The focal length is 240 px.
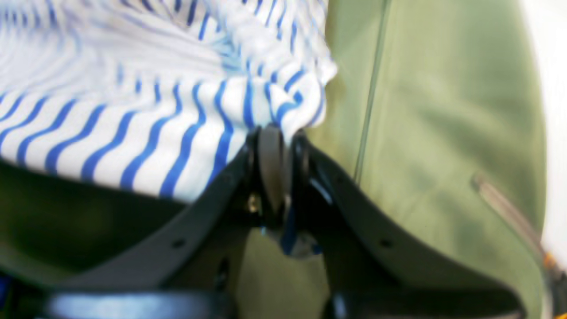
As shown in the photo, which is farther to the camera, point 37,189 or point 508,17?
point 508,17

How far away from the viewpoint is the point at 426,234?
21.6 cm

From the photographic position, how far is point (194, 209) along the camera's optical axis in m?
0.071

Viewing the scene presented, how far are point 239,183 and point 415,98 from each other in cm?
23.9

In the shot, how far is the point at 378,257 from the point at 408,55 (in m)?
0.279

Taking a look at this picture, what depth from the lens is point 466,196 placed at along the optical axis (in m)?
0.224

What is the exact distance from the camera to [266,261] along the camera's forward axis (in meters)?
0.213

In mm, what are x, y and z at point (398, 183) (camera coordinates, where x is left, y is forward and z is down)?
(-108, 230, 22)

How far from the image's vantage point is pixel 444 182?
0.750 feet

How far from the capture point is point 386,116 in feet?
0.814

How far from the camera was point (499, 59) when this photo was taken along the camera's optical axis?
0.851ft

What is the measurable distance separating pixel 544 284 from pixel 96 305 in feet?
1.010

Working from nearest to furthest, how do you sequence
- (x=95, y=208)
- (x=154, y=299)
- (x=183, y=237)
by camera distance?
(x=154, y=299) < (x=183, y=237) < (x=95, y=208)

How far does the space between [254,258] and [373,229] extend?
0.172 m

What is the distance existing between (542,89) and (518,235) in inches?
6.23

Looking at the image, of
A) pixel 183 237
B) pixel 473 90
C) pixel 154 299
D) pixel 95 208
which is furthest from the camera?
pixel 473 90

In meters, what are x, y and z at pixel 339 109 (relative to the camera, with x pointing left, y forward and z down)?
(-0.057, 0.251, -0.052)

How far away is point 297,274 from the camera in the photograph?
0.687 feet

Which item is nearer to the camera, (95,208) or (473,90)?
(95,208)

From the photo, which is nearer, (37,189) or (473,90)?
(37,189)

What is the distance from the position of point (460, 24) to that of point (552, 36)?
0.108 meters

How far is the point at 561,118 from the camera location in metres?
0.244

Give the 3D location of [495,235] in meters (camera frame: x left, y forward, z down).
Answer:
(-0.188, 0.214, 0.067)
